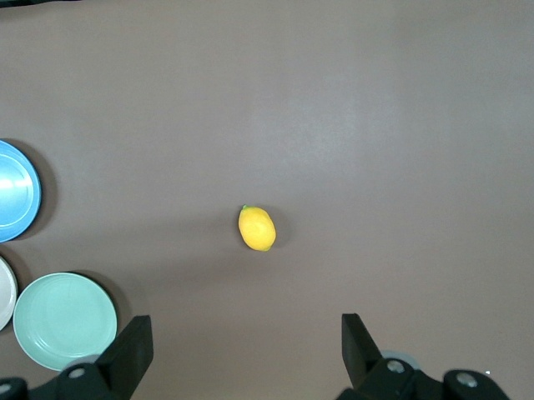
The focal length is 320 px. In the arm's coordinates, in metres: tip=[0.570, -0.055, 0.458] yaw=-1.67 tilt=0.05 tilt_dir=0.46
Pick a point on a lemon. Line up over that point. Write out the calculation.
Lemon: at (256, 227)
Where the gripper would land: (266, 216)
Error right in the picture ≈ -0.017 m
Error up in the picture ≈ -0.017 m
Picture right, in the arm's axes = (cos(yaw), sin(yaw)) = (cos(-1.67), sin(-1.67)) = (-0.099, -0.995)
Picture up, in the arm's axes = (-sin(yaw), cos(yaw)) = (0.995, -0.099)
Move = error right · picture right + error up · picture up = -0.017 · (-0.099, -0.995) + (-0.017) · (0.995, -0.099) = (-0.015, 0.019) m
Goal = tip + move = (0.570, -0.055) + (-0.015, 0.019) = (0.555, -0.036) m
Distance to move = √((-0.015)² + 0.019²) = 0.024 m
Lined up already (within 0.02 m)? 0.024 ≥ 0.02, so no
